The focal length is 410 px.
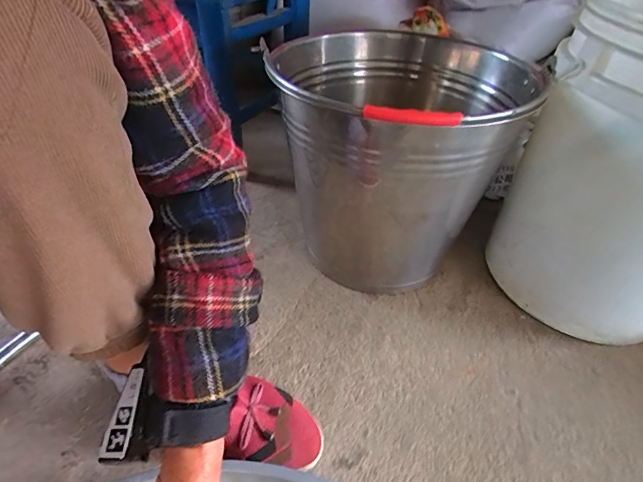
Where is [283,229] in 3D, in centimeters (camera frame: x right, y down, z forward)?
(-6.8, -2.1, 73.1)

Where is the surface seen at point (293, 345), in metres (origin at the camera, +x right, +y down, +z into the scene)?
(-0.038, 0.143, 0.555)

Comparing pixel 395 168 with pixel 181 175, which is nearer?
pixel 181 175

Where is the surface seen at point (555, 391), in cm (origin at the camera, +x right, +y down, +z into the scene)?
(29.6, 19.1, 51.3)

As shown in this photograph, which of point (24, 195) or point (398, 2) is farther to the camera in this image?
point (398, 2)

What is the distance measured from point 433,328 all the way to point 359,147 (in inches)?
11.47

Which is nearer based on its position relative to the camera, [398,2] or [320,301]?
[320,301]

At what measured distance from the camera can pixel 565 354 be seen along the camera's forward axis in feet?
1.83

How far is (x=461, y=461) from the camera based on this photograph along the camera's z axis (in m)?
0.45

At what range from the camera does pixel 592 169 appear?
49.1 cm

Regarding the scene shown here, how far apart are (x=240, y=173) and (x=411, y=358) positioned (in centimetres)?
36.2

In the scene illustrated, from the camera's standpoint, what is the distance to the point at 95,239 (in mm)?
228

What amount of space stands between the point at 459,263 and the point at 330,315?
235 mm

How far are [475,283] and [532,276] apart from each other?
8.8 centimetres

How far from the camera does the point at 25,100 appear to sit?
15.7cm

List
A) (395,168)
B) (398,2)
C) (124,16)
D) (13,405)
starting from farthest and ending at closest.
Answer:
1. (398,2)
2. (13,405)
3. (395,168)
4. (124,16)

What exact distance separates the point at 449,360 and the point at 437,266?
0.17 metres

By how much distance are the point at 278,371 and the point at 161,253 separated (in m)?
0.29

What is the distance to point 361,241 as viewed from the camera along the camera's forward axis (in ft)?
1.81

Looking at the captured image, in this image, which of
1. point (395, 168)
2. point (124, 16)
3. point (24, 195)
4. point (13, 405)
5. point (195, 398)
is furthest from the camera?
point (13, 405)

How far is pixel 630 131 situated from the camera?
0.41 metres

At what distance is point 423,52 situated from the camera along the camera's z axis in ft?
1.88

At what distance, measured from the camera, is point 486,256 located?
657mm
